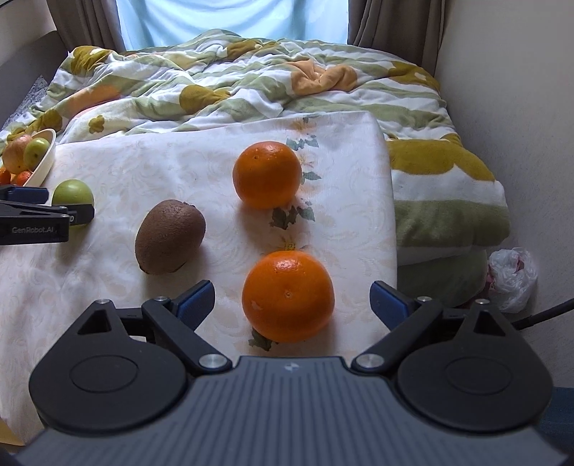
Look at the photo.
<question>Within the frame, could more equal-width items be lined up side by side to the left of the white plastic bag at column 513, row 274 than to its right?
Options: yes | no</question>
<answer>yes</answer>
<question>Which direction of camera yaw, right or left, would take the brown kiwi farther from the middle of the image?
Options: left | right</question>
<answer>right</answer>
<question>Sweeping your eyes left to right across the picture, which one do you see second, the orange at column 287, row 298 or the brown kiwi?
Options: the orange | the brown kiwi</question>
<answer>the orange</answer>
